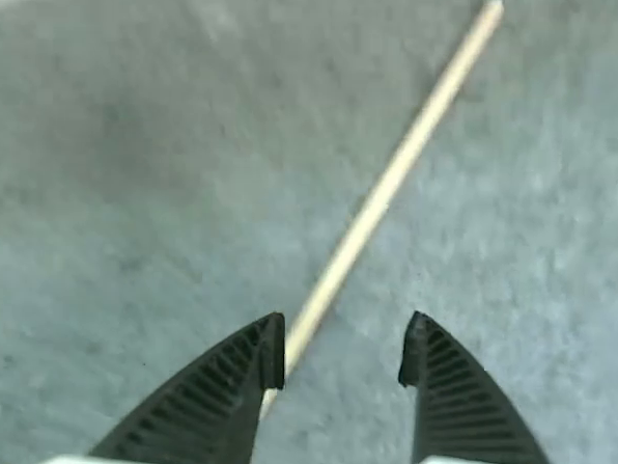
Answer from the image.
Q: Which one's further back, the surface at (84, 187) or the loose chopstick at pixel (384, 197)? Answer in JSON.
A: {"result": "surface at (84, 187)"}
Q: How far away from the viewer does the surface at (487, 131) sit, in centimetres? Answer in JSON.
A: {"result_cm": 15.8}
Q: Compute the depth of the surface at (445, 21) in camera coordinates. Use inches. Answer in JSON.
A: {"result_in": 6.7}
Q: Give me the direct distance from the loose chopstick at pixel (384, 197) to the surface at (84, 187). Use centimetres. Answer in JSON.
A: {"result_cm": 12.2}
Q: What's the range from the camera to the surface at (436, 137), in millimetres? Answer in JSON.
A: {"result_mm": 162}
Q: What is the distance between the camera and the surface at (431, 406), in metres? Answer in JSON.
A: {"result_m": 0.091}
